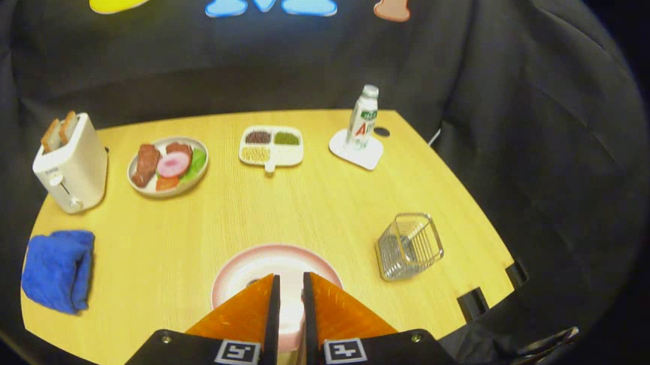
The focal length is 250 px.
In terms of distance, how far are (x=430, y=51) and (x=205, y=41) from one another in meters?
0.744

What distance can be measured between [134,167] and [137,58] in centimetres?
35.9

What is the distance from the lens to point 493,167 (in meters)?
0.785

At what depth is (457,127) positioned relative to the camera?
89.3 centimetres

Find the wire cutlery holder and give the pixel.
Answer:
(408, 246)

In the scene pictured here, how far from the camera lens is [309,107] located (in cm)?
80.3

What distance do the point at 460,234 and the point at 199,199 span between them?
0.592 m

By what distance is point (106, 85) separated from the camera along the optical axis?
45.8 centimetres

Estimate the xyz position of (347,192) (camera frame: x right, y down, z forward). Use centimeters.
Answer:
(5.2, 2.7, 56.5)

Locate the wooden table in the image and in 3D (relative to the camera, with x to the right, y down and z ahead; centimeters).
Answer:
(318, 200), at (-1.2, 4.4, 53.2)

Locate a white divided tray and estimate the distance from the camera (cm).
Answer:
(272, 147), 63.3 cm

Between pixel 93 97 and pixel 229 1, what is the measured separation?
53.0cm

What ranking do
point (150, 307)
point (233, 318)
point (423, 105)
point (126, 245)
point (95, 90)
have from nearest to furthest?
point (233, 318) → point (150, 307) → point (126, 245) → point (95, 90) → point (423, 105)

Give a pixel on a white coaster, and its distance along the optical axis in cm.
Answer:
(360, 157), 66.8 cm

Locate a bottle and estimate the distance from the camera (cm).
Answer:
[363,118], 59.3 cm

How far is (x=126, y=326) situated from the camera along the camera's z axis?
223mm

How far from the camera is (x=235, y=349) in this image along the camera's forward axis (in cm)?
6.1

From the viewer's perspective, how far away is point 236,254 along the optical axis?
0.360 m

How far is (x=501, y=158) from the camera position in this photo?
0.742 m

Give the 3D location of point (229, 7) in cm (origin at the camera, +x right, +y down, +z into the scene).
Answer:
(-22.3, -51.8, 44.2)

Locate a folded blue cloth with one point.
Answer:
(59,269)

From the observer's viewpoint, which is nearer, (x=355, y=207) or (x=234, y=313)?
(x=234, y=313)

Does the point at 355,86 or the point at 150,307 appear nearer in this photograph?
the point at 150,307
